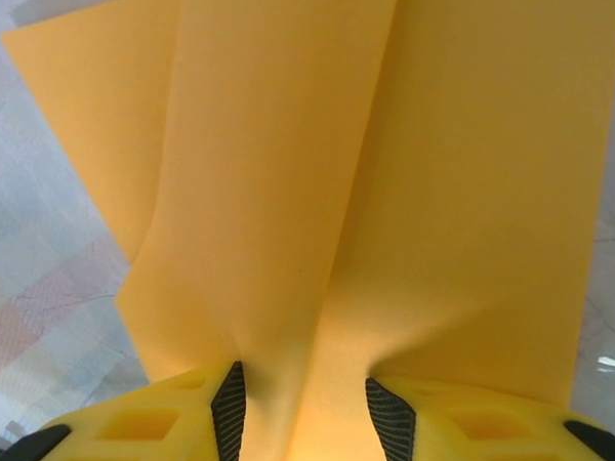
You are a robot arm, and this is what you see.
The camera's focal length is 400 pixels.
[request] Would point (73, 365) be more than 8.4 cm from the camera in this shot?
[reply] yes
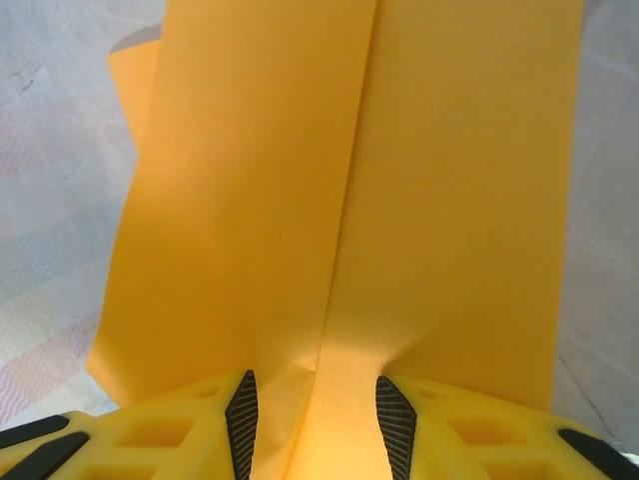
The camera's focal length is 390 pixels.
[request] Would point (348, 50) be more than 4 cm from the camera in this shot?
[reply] yes
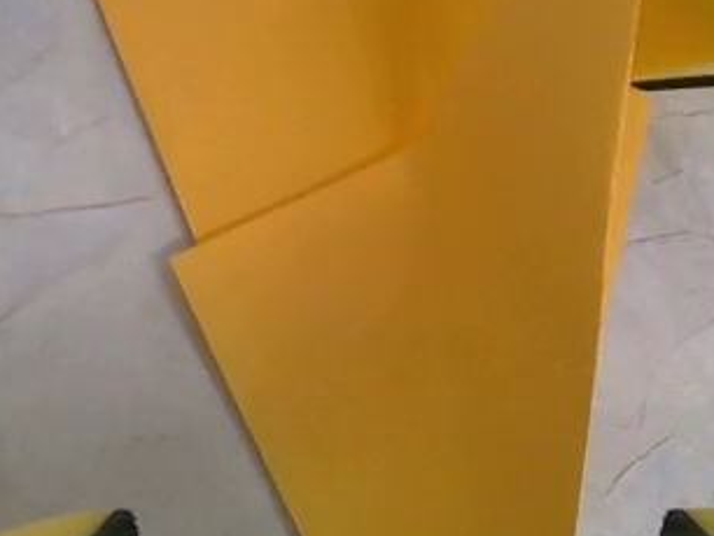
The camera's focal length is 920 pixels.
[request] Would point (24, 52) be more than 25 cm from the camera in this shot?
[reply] no
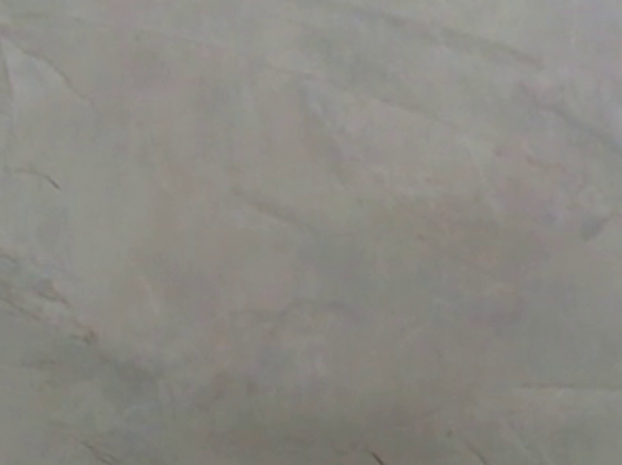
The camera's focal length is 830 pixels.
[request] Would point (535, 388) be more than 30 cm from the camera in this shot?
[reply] no
